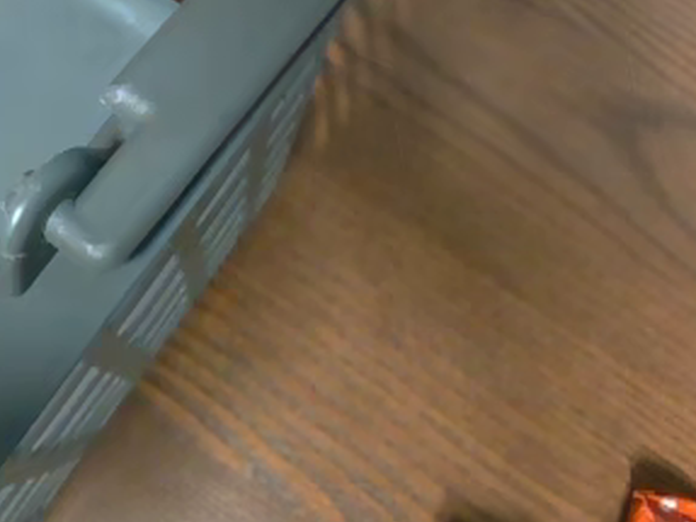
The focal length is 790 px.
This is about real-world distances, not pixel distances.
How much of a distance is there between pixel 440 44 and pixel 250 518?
0.256m

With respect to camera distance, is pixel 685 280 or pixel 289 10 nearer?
pixel 289 10

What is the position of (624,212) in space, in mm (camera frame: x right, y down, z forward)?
(140, -24, 405)

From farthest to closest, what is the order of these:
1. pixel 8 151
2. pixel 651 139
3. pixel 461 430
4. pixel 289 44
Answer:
pixel 651 139
pixel 461 430
pixel 8 151
pixel 289 44

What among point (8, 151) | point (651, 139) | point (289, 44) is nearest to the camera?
point (289, 44)

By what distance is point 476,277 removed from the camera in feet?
1.278

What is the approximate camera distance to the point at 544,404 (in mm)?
377

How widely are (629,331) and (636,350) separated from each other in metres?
0.010

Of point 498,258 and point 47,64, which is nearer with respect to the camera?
point 47,64

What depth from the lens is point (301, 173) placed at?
394mm

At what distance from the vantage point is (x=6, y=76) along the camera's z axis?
1.133 ft

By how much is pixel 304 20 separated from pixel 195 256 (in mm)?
121

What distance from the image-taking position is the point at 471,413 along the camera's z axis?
373 mm

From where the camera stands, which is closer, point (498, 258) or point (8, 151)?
point (8, 151)

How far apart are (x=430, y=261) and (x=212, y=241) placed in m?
0.139

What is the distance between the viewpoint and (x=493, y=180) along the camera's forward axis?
0.403 meters

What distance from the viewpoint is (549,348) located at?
0.384 meters

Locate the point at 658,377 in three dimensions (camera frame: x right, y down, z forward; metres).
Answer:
(0.151, 0.057, 0.386)

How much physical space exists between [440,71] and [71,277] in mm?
302

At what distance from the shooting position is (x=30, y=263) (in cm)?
14.4

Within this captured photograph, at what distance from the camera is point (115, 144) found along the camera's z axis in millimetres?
151

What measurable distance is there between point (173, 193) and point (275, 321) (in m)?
0.231

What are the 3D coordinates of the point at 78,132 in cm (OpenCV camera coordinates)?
(-11.8, -5.6, 34.5)
